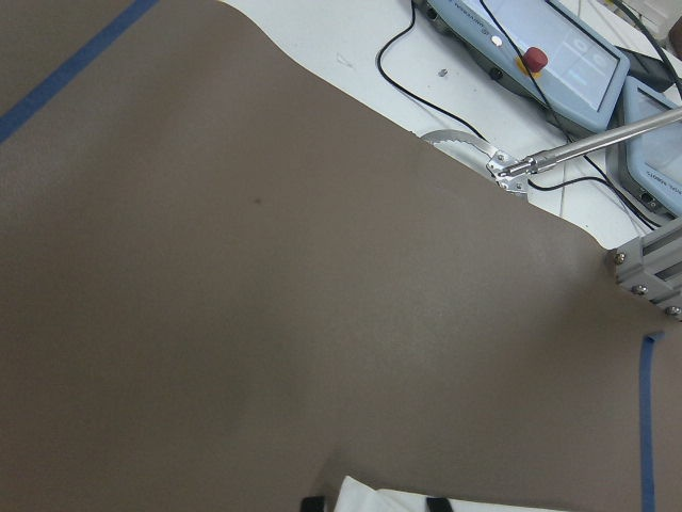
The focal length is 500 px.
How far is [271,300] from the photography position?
0.820 feet

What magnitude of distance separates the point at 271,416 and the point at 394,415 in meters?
0.064

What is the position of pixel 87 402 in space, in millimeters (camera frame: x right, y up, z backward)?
(-102, -58, -198)

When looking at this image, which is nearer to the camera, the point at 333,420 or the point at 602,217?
the point at 333,420

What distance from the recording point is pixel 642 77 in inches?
29.22

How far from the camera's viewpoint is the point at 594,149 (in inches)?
22.16

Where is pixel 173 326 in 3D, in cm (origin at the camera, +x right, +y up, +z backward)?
(-7.6, -3.1, -22.5)

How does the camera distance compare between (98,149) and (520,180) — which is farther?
(520,180)

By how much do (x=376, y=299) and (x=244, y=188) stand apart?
9.5 cm

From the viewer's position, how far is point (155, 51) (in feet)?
0.958

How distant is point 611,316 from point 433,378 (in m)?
0.160

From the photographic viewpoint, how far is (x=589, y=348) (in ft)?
1.059

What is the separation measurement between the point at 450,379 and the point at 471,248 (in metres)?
0.093

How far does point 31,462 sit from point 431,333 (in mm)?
194

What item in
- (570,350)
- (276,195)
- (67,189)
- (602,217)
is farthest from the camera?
(602,217)

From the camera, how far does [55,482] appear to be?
0.182 m

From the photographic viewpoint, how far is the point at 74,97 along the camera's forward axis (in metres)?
0.257

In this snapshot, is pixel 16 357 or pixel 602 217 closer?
pixel 16 357

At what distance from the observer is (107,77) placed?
0.888ft

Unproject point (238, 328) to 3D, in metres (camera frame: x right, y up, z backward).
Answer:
(-0.049, -0.033, -0.237)

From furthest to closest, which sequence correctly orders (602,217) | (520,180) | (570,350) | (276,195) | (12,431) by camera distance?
(602,217), (520,180), (570,350), (276,195), (12,431)

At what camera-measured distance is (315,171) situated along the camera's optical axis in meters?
0.300

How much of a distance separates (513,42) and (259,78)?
40.4cm
